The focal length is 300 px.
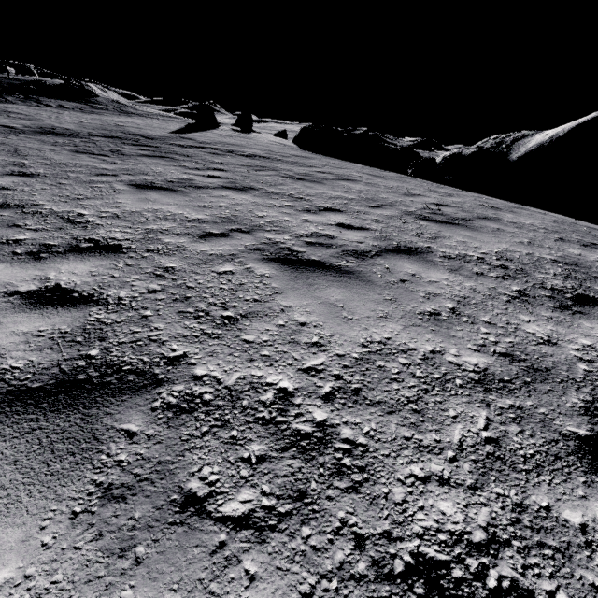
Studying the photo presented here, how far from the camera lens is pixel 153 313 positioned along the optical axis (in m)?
2.41

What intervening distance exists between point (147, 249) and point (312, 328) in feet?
7.31

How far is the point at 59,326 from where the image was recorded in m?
2.15

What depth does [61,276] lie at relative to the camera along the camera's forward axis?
2.74m

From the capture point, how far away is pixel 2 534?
1127 mm

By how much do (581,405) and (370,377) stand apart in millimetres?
1477

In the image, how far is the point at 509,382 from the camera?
2189mm

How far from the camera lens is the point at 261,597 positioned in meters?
1.06

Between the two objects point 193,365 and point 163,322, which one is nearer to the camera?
point 193,365

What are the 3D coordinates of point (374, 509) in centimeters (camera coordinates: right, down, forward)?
(34, 95, 135)

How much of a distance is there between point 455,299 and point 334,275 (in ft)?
4.35

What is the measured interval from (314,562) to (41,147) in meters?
11.2

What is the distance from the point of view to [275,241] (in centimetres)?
411

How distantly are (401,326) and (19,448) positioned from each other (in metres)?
2.59

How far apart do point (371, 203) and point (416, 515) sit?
664 centimetres

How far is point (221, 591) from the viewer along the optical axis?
1.06m

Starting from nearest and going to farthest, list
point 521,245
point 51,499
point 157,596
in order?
point 157,596 → point 51,499 → point 521,245

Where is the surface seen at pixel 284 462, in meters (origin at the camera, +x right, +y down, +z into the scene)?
(-0.07, 0.82, 1.49)

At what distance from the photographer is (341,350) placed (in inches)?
89.7

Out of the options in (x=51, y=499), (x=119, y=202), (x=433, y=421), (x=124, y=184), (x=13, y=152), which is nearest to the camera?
(x=51, y=499)

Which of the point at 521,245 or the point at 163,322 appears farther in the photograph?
the point at 521,245

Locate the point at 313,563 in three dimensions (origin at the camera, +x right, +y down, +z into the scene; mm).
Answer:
(56, 1028, 1160)

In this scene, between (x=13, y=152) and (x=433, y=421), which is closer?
(x=433, y=421)
